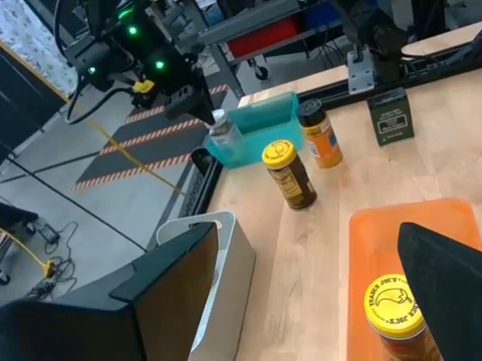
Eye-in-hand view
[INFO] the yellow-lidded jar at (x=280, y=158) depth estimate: 448 mm
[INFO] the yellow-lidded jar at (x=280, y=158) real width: 48 mm
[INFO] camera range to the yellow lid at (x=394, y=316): 242 mm
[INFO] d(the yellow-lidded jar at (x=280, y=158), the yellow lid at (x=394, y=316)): 260 mm
